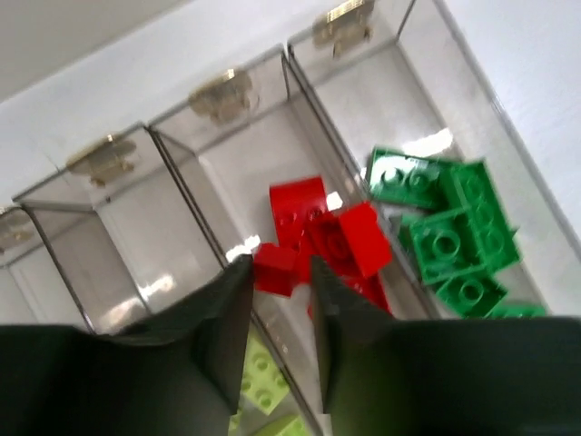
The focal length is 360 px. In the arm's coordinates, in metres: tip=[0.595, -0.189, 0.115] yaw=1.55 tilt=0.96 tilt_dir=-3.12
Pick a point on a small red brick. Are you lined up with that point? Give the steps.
Small red brick: at (273, 271)
Where the gripper would land if it went straight down: (279, 261)
Offset right in the picture ≈ -0.003 m
Offset up in the picture ≈ -0.004 m
Picture right, in the arm's axes = (cos(yaw), sin(yaw)) = (cos(1.55), sin(1.55)) = (0.021, 1.000)
Picture up, in the arm's axes = (-sin(yaw), cos(yaw)) = (-1.000, 0.021)
Move = offset right × picture right + offset up × picture up = -0.003 × (0.021, 1.000) + (-0.004) × (-1.000, 0.021) = (0.004, -0.003) m
Target = tip + move = (0.595, -0.189) + (0.004, -0.003) = (0.599, -0.192) m
Length of the move = √(0.004² + (-0.003)²) = 0.005 m
Lined up (within 0.02 m)? 0.005 < 0.02, so yes
